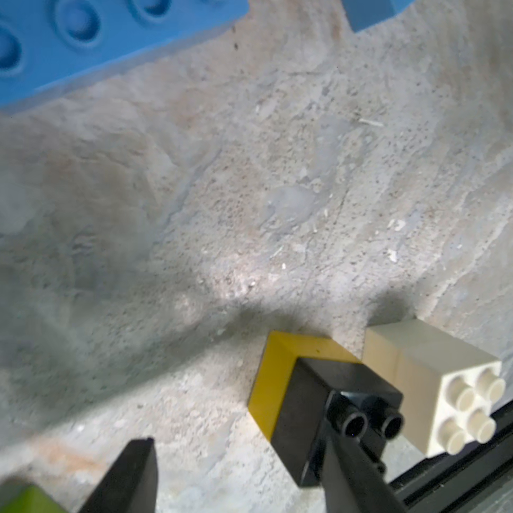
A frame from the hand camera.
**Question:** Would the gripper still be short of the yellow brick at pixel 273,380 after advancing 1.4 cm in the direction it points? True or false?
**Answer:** True

